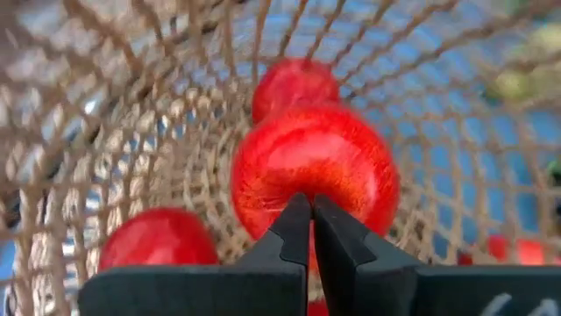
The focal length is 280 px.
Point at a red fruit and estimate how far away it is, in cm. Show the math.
Location: (299, 79)
Edges: (253, 95), (330, 74)
Size in pixels = √((330 - 253)² + (95 - 74)²) = 80 px
Physical size ≈ 6.8 cm
Depth = focal length × physical size / size in pixels = 280 × 6.8 / 80 = 23.8 cm
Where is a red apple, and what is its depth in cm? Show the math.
Location: (314, 153)
Edges: (232, 171), (395, 167)
Size in pixels = √((395 - 232)² + (171 - 167)²) = 163 px
Physical size ≈ 6.8 cm
Depth = focal length × physical size / size in pixels = 280 × 6.8 / 163 = 11.7 cm
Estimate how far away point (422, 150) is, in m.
0.263
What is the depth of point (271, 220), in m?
0.111
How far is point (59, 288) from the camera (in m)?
0.183
